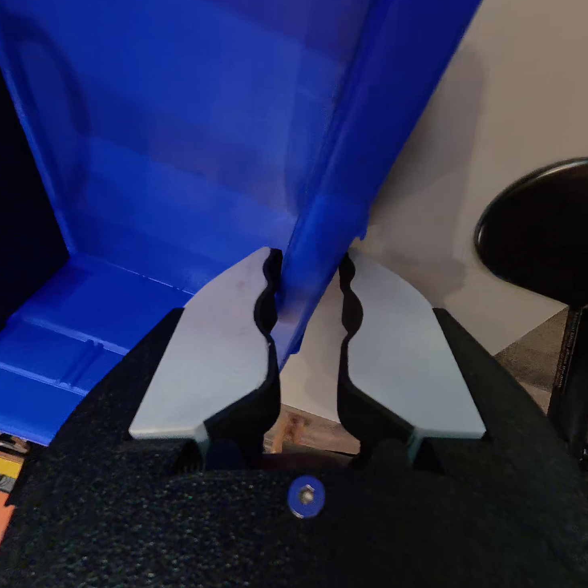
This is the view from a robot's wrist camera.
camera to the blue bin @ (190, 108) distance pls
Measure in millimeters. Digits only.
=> 127
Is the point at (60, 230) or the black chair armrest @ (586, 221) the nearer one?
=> black chair armrest @ (586, 221)
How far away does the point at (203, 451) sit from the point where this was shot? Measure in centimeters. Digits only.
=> 6.6
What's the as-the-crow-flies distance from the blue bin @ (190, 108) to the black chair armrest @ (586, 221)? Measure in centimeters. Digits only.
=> 15.8
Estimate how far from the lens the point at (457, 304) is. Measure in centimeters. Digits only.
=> 17.0
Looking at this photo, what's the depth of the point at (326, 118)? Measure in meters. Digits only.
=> 0.116
